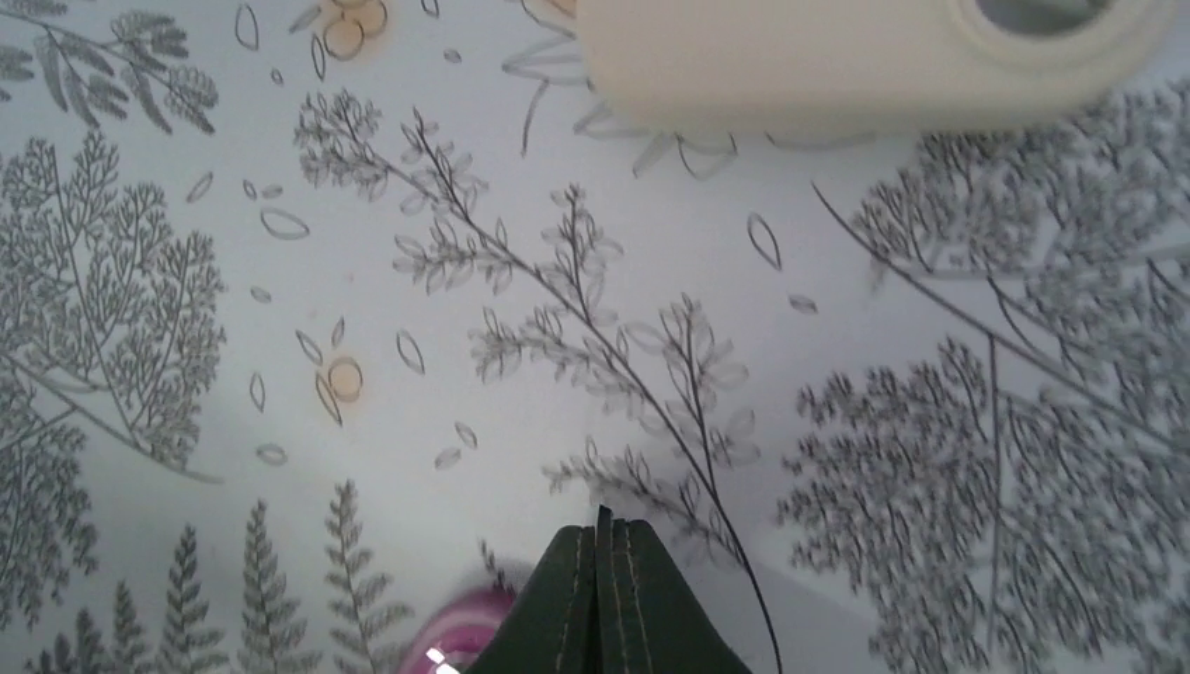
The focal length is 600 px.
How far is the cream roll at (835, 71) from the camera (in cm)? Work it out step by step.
Physical size ~ 6.9 cm
Endpoints: (588, 71), (1137, 71)
Size in the image = 1137 - 588 = 549 px
Depth = focal length * physical size / size in the image = 600 * 6.9 / 549 = 7.5 cm
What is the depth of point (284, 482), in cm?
11.3
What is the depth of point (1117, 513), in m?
0.081
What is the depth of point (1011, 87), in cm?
7.5
